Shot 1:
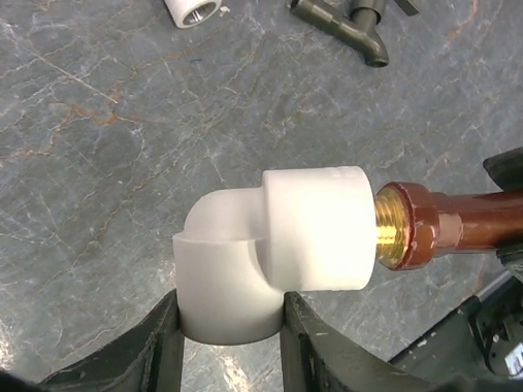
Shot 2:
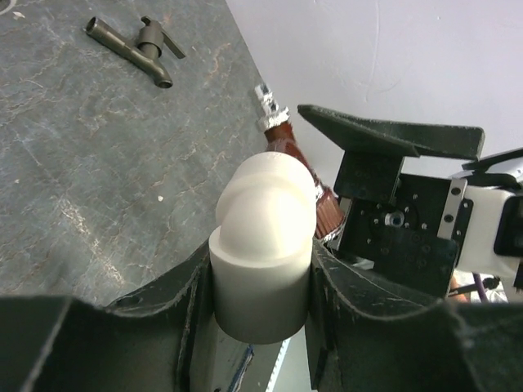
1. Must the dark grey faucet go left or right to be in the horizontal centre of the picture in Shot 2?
right
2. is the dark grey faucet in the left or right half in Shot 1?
right
